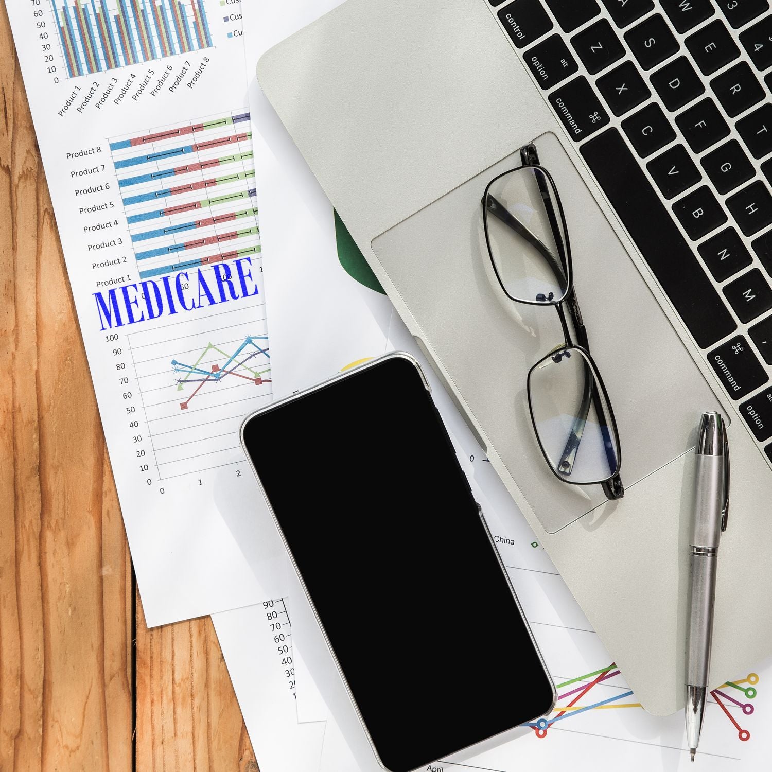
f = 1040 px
(1) Report the longest visible dimension of the eyeglasses. Measure in metres. Roughly is fine.
Solution: Somewhere around 0.14 m.
(2) bigger one? the black keycap @ (658, 239) vs the silver ballpoint pen
Solution: Probably the silver ballpoint pen.
(3) Does a 0.073 m opening suffice to grasp the laptop trackpad across its width? (yes/no)
Solution: no
(4) Depth estimate for the silver ballpoint pen, please. Measure in metres. Roughly is fine.
Solution: It's roughly 0.40 m from the lens.
(5) What is the maximum extent of the pen barrel @ (700, 616) (metres)? Roughly is fine.
Solution: Maybe 0.05 m.
(6) gripper aperture needed for the pen barrel @ (700, 616) (metres)? Roughly is fine.
Solution: 0.01 m
